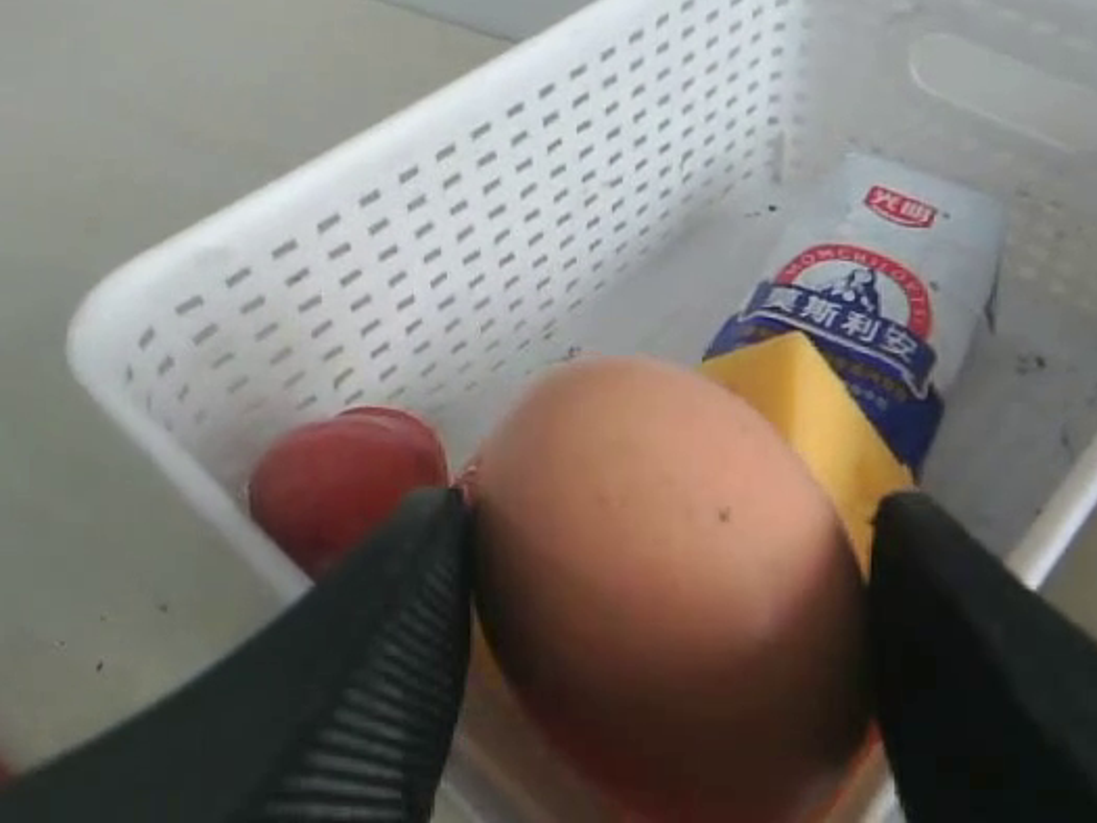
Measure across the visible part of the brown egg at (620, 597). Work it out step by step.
Actual span ≈ 4.0 cm
Opposite edges: (481, 609), (860, 577)
Span in pixels = √((860 − 481)² + (609 − 577)²) = 380 px
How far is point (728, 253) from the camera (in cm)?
30.0
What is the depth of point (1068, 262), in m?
0.27
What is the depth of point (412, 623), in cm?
9.4
